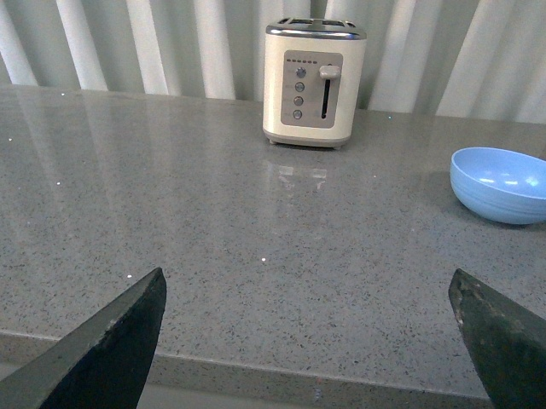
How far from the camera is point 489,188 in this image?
0.36m

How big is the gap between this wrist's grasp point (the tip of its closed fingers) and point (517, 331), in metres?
0.05

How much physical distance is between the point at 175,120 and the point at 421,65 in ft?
1.74

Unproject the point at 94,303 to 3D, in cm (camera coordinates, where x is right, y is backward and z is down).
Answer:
(-14.7, -27.8, 7.8)

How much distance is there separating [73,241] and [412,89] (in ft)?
2.36

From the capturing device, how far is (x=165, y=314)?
0.27m

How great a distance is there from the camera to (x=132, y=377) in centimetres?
8.1

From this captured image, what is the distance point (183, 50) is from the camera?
0.79 m

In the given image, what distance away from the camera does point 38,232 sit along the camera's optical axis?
35.5cm

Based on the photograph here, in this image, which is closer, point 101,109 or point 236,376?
point 236,376

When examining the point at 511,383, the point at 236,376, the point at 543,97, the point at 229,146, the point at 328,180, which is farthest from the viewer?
the point at 543,97

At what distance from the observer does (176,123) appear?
26.26 inches

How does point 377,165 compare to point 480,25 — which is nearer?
point 377,165

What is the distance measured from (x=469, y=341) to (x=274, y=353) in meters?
0.18

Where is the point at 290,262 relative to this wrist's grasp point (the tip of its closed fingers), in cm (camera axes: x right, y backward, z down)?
(0.8, -22.8, 2.9)

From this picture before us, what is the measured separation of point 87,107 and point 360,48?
58.8 cm

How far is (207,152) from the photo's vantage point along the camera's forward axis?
0.55 metres

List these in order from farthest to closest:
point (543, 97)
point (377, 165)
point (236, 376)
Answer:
point (543, 97) → point (377, 165) → point (236, 376)

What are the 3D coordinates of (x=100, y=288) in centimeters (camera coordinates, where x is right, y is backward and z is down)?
(-14.9, -29.3, 6.8)

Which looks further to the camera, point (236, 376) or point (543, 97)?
point (543, 97)

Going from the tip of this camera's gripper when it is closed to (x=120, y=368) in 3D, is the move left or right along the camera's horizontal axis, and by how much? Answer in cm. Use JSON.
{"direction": "left", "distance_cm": 4.3}

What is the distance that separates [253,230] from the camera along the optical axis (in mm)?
371

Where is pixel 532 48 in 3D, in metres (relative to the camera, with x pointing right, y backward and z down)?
(0.530, -0.689, -0.329)

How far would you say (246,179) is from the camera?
47.3 centimetres

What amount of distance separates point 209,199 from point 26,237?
0.20 metres

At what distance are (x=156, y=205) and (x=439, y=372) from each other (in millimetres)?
330

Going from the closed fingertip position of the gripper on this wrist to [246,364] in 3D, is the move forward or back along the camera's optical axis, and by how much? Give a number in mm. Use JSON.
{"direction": "forward", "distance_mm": 136}
